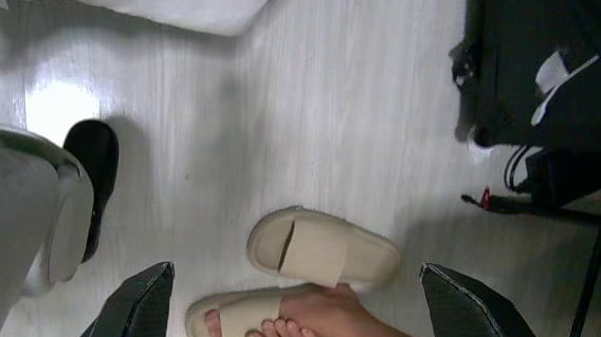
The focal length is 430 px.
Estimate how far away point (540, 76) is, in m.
0.53
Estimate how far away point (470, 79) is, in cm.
62.9
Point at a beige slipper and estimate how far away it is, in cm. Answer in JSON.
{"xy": [312, 246], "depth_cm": 58.9}
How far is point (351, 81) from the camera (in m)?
0.61
